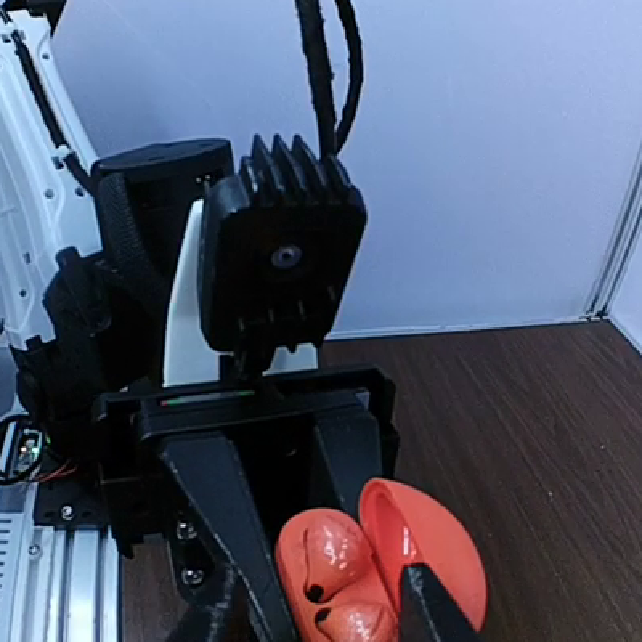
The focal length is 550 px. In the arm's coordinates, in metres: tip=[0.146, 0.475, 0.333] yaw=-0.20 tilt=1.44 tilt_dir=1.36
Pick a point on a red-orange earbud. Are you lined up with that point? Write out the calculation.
Red-orange earbud: pixel (339, 551)
Going straight down, the gripper lands at: (314, 625)
Error right in the image ~ 0.004 m
Error up in the image ~ 0.014 m
Image right, in the arm's axes = (cos(yaw), sin(yaw)) = (cos(-0.20), sin(-0.20)) = (0.980, -0.199)
Image up, in the arm's axes = (-sin(yaw), cos(yaw)) = (0.199, 0.980)
Move = error right * image right + error up * image up = 0.004 * (0.980, -0.199) + 0.014 * (0.199, 0.980) = (0.007, 0.013) m
Target = tip + move = (0.146, 0.475) + (0.007, 0.013) = (0.153, 0.488) m
Distance to move = sqrt(0.007**2 + 0.013**2) = 0.015 m
Lined up (within 0.02 m)? 0.015 < 0.02, so yes
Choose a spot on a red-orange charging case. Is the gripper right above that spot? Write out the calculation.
Red-orange charging case: pixel (410, 528)
Going straight down, the gripper lands at: (314, 625)
Error right in the image ~ 0.019 m
Error up in the image ~ 0.016 m
Image right, in the arm's axes = (cos(yaw), sin(yaw)) = (cos(-0.20), sin(-0.20)) = (0.980, -0.199)
Image up, in the arm's axes = (-sin(yaw), cos(yaw)) = (0.199, 0.980)
Move = error right * image right + error up * image up = 0.019 * (0.980, -0.199) + 0.016 * (0.199, 0.980) = (0.022, 0.012) m
Target = tip + move = (0.146, 0.475) + (0.022, 0.012) = (0.168, 0.487) m
Distance to move = sqrt(0.022**2 + 0.012**2) = 0.025 m
Lined up (within 0.02 m)? 0.025 >= 0.02, so no
